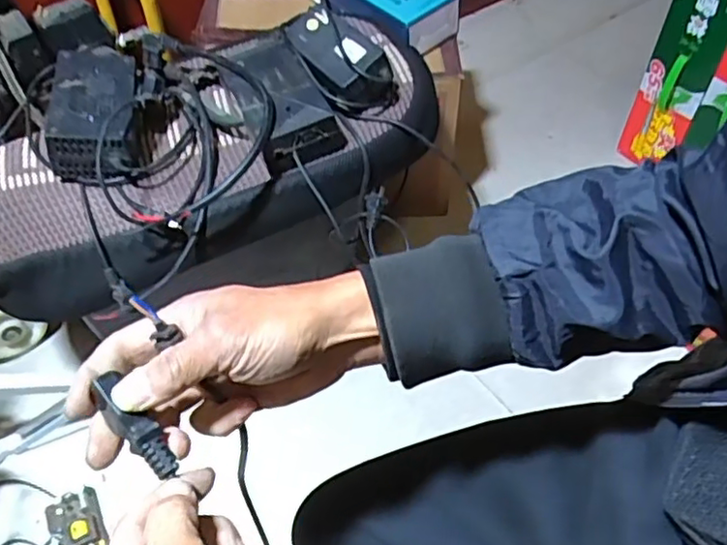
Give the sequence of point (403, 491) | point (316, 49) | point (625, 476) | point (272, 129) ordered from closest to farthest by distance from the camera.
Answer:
point (625, 476) < point (403, 491) < point (272, 129) < point (316, 49)

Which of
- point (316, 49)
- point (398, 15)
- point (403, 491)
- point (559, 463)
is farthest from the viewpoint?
point (398, 15)

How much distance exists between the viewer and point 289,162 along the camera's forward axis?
729mm

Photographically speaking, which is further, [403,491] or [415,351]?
[403,491]

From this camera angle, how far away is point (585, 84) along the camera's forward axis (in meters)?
1.415

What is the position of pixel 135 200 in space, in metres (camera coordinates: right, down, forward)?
(-0.257, -0.080, 0.724)

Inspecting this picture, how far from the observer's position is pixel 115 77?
2.484 feet

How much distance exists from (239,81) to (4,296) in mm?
370

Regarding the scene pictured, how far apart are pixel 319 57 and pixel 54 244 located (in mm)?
375

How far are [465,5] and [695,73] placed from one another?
0.725 meters

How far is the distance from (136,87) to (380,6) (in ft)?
1.425

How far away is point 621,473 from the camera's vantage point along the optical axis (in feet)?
1.447

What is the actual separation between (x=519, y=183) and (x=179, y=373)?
1.076 metres

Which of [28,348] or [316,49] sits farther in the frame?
[28,348]

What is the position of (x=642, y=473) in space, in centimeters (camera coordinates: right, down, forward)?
(19.5, 14.1, 42.6)

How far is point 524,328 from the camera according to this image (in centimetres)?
35.6

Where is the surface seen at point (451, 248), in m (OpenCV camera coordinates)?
(0.052, -0.014, 0.370)

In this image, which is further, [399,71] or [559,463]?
[399,71]

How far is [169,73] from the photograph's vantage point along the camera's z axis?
81.4cm

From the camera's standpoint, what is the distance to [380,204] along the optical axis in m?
0.782

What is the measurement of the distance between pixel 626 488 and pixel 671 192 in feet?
0.697

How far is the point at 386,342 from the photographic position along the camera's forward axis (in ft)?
1.185

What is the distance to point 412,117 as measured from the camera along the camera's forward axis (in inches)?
30.58
